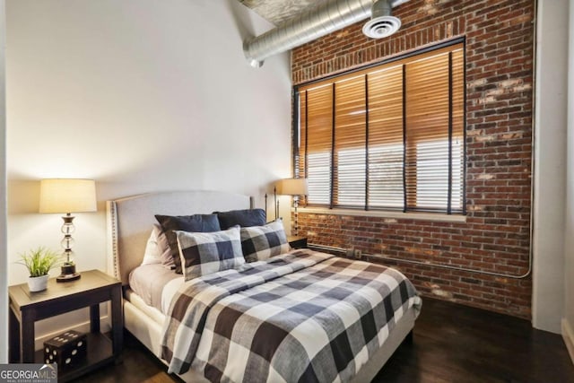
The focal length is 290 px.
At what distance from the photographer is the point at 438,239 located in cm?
313

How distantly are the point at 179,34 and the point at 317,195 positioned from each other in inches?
103

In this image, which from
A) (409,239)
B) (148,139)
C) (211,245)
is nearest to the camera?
(211,245)

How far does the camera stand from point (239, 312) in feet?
4.96

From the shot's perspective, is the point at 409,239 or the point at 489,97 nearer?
the point at 489,97

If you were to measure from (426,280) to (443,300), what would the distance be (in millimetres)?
248

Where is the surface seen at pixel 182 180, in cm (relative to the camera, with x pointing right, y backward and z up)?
(-110, -302, 11)

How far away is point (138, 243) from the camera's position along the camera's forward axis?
2.52 meters

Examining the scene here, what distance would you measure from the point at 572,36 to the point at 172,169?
3604 millimetres

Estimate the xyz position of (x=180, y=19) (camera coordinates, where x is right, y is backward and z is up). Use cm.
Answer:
(-111, -300, 180)

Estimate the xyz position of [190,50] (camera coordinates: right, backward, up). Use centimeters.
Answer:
(-104, -309, 152)

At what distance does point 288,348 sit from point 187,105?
2638mm

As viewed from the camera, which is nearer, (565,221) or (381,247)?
(565,221)

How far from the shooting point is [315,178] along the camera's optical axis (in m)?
4.24

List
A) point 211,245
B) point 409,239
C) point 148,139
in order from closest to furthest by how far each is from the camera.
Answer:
point 211,245 < point 148,139 < point 409,239

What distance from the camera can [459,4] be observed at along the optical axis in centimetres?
295

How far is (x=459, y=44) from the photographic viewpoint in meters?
3.02

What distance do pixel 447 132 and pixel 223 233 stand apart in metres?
2.56

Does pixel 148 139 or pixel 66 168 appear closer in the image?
pixel 66 168

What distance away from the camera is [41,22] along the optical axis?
2.13 metres

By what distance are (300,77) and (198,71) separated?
5.48ft

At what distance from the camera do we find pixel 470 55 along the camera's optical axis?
9.53 feet

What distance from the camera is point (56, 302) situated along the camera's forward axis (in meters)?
1.79
